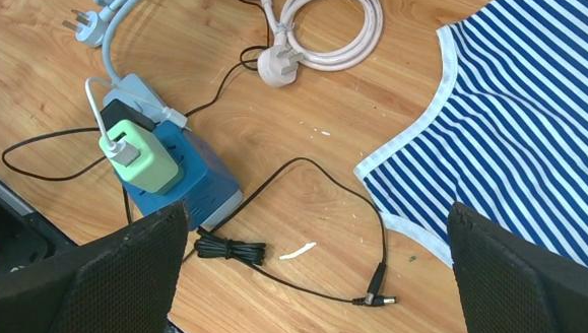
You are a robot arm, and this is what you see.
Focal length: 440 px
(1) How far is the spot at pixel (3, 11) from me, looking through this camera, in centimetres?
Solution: 56.5 cm
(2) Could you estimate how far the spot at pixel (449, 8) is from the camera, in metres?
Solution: 0.389 m
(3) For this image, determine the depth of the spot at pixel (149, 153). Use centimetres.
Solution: 28.6 cm
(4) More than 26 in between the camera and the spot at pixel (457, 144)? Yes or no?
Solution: no
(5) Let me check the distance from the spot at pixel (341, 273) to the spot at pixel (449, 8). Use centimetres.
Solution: 25.8 cm
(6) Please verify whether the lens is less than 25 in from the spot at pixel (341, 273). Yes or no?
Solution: yes
